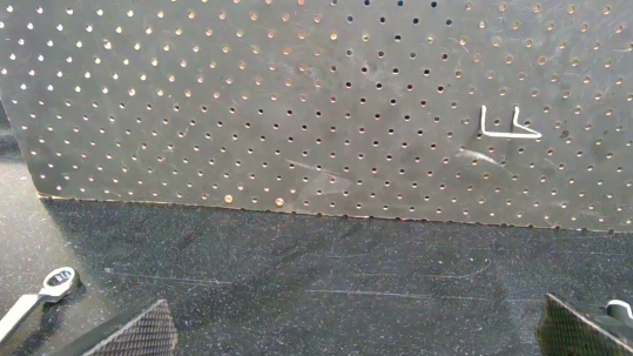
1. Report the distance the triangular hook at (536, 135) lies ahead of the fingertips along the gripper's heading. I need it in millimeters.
231 mm.
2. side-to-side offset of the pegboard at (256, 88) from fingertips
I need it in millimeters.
Left: 95 mm.
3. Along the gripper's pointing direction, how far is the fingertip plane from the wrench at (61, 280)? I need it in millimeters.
149 mm.
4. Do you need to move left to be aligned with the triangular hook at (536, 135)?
Nope.
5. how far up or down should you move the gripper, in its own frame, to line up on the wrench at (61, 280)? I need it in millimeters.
Down: 133 mm.
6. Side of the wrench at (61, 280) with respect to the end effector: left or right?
Left.
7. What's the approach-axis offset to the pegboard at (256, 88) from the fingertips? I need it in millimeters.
256 mm.
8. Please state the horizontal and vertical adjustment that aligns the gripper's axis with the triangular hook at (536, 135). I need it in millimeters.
Right: 139 mm, then down: 31 mm.
